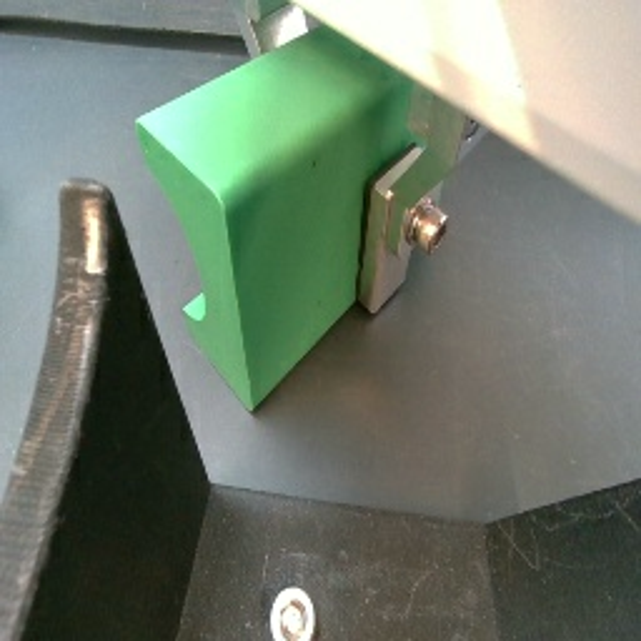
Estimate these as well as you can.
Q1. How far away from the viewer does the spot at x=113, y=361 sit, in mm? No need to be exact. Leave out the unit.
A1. 54

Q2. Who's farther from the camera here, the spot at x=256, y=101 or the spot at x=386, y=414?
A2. spot at x=386, y=414

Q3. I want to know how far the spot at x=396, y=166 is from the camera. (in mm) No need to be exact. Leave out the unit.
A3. 120

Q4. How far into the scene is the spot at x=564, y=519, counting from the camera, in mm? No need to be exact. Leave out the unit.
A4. 83

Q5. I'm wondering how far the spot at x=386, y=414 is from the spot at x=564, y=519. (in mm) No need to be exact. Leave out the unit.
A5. 50

